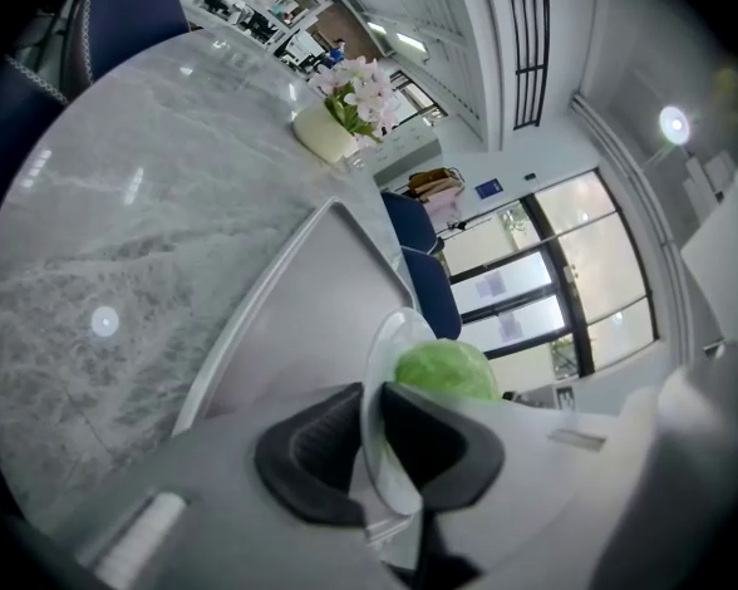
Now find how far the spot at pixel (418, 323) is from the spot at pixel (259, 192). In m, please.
0.218 metres.
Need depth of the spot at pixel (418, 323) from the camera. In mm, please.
144 millimetres.
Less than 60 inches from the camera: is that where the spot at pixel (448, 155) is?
Nope.
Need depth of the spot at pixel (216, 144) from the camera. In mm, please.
140 millimetres.
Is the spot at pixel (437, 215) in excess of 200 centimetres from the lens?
Yep.
